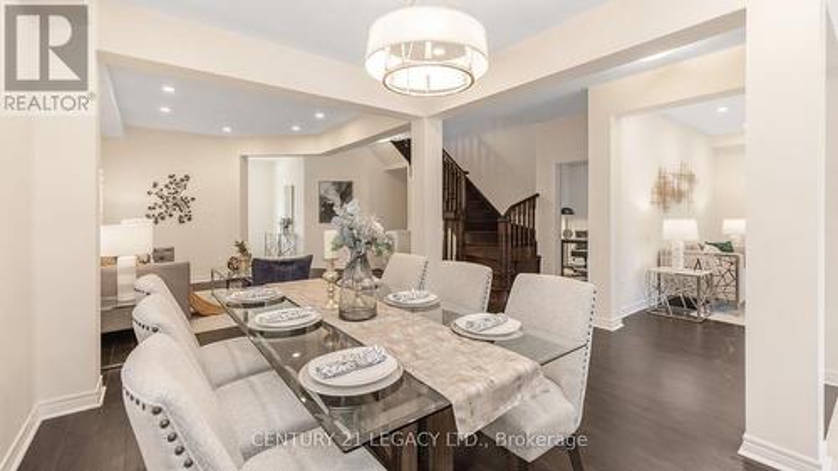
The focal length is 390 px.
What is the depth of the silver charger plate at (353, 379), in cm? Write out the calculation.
Opposite edges: (298, 378), (403, 374)
Actual span ≈ 33.2 cm
Span in pixels = √((403 - 298)² + (378 - 374)²) = 105 px
Depth = focal length × actual span / span in pixels = 390 × 33.2 / 105 = 123.3 cm
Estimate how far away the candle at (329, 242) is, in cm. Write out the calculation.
Opposite edges: (330, 229), (330, 259)
Actual span ≈ 16.9 cm
Span in pixels = 259 - 229 = 30 px
Depth = focal length × actual span / span in pixels = 390 × 16.9 / 30 = 219.7 cm
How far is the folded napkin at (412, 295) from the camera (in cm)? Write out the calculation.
Opposite edges: (387, 297), (432, 293)
Actual span ≈ 27.7 cm
Span in pixels = √((432 - 387)² + (297 - 293)²) = 45 px
Depth = focal length × actual span / span in pixels = 390 × 27.7 / 45 = 240.1 cm
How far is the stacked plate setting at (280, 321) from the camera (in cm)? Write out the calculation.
Opposite edges: (248, 324), (321, 316)
Actual span ≈ 36.6 cm
Span in pixels = √((321 - 248)² + (324 - 316)²) = 73 px
Depth = focal length × actual span / span in pixels = 390 × 36.6 / 73 = 195.5 cm
